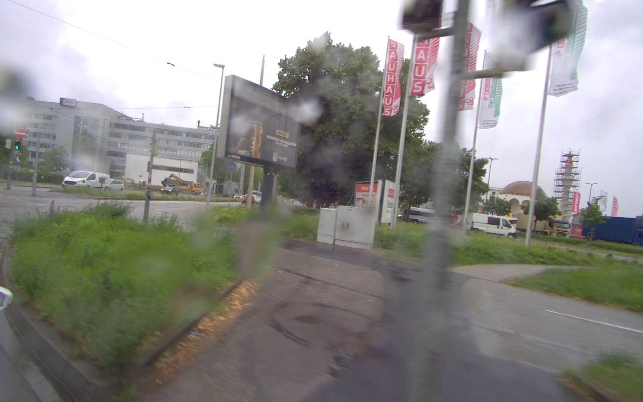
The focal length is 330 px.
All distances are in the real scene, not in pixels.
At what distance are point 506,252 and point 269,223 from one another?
8.95 m

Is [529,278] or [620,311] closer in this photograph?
[620,311]

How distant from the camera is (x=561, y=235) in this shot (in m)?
40.9

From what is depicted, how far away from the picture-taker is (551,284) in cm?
776

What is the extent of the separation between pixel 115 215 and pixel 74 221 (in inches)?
67.2

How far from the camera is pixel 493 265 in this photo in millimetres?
10641

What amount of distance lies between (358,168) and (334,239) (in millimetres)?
29940

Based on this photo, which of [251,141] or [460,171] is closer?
[251,141]

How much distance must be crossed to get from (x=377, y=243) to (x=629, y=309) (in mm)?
7030

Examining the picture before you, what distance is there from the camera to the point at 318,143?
45.3m

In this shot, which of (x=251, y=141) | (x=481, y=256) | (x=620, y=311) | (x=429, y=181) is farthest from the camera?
(x=429, y=181)

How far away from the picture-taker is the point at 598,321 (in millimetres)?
5571

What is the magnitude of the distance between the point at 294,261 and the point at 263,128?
680 cm

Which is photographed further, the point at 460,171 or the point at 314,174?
the point at 314,174

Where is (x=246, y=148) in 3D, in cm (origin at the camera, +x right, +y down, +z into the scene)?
(-285, -218, 1226)

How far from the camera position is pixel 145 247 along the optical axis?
589 cm

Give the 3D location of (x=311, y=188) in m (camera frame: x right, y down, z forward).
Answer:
(-1.46, -2.65, 41.50)

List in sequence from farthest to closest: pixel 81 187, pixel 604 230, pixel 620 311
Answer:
pixel 604 230
pixel 81 187
pixel 620 311

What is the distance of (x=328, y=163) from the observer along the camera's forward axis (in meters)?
44.3

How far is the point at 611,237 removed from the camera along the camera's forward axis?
1439 inches

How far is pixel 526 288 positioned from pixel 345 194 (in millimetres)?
32464

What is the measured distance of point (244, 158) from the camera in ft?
39.4

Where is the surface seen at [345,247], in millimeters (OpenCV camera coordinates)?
(729, 1179, 10719)
